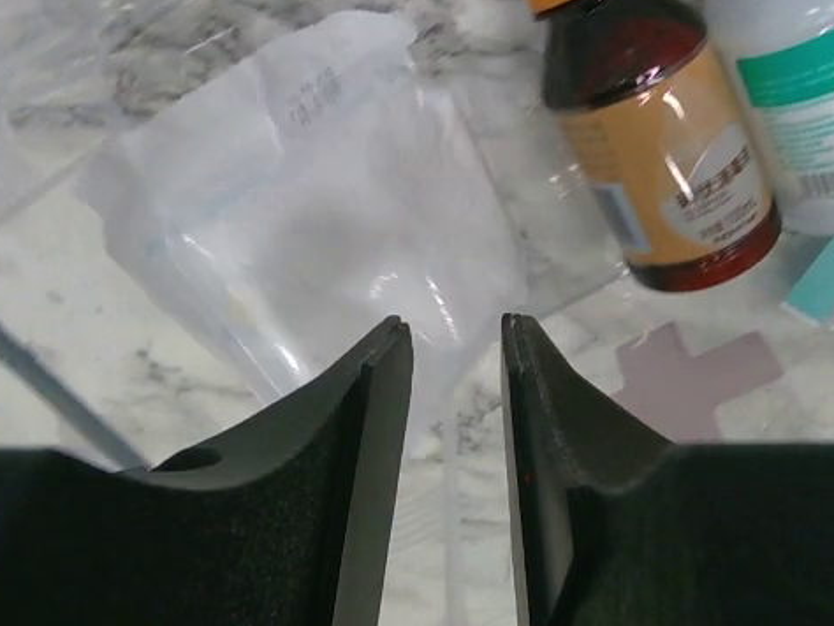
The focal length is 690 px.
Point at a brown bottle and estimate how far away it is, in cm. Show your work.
Position in the image: (641, 94)
Edges: (567, 137), (717, 59)
Span in the image = √((717 − 567)² + (137 − 59)²) = 169 px
True span ≈ 4.0 cm
Depth = focal length × true span / span in the image = 690 × 4.0 / 169 = 16.3 cm
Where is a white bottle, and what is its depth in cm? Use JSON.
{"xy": [804, 6], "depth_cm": 15.4}
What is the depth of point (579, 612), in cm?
6.1
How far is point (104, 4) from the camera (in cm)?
18.8
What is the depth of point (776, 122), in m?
0.17
